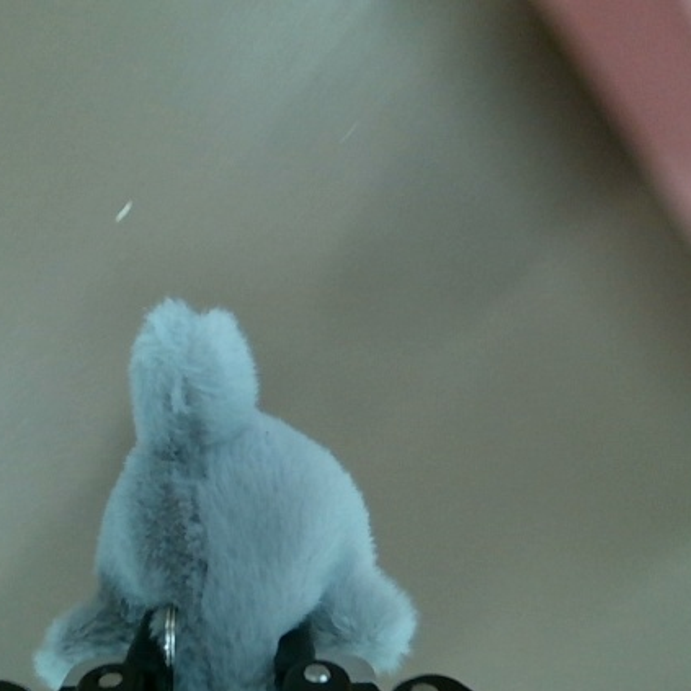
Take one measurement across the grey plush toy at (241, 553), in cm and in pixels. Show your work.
Actual size ~ 7.4 cm
Opposite edges: (104, 510), (413, 608)
Size in pixels = sqrt((413 - 104)**2 + (608 - 510)**2) = 324 px
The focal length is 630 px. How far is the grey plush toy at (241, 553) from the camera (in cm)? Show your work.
Depth = focal length * actual size / size in pixels = 630 * 7.4 / 324 = 14.4 cm
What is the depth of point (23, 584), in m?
0.37
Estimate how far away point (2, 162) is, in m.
0.30
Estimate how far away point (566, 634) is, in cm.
39.3
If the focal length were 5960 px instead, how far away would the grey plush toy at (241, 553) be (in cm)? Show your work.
Depth = focal length * actual size / size in pixels = 5960 * 7.4 / 324 = 136.1 cm
